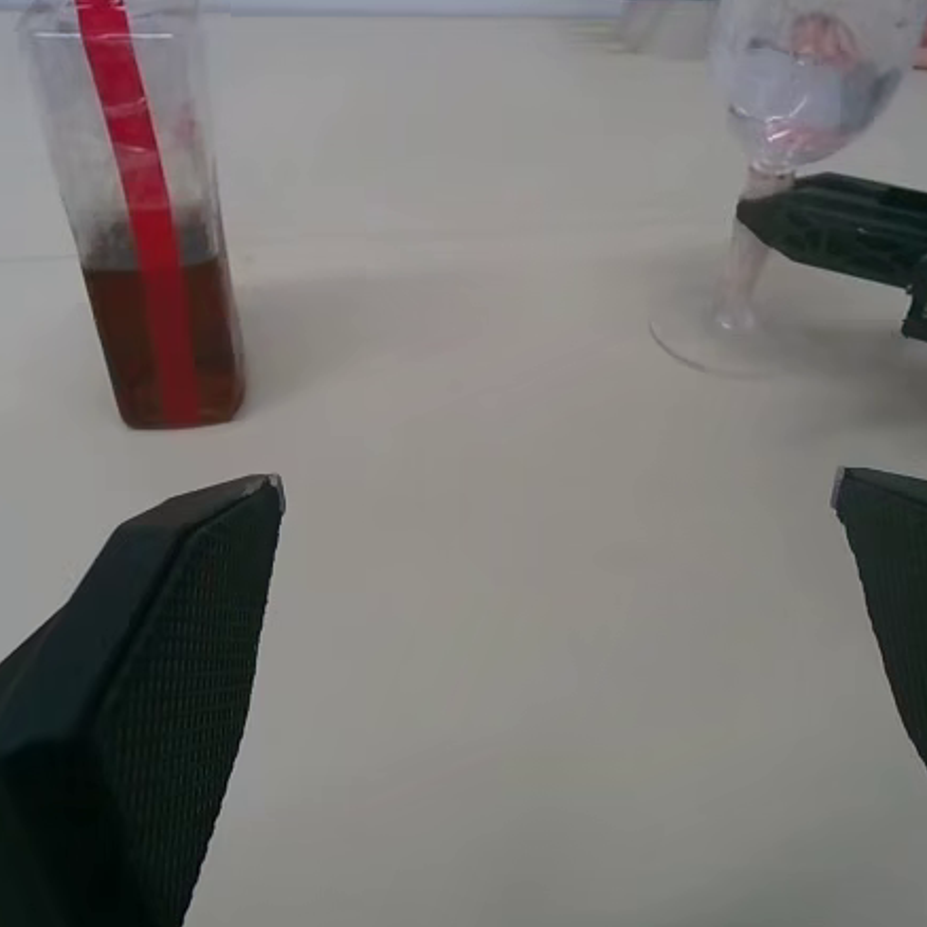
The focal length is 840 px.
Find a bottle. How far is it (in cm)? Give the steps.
Pixel: (108, 22)
Endpoints: (57, 177), (213, 157)
Size in pixels = sqrt((213 - 57)^2 + (177 - 157)^2) = 157 px
Real size: about 4.1 cm
Depth = focal length * real size / size in pixels = 840 * 4.1 / 157 = 21.9 cm
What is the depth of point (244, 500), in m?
0.089
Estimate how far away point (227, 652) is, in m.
0.081
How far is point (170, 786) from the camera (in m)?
0.067
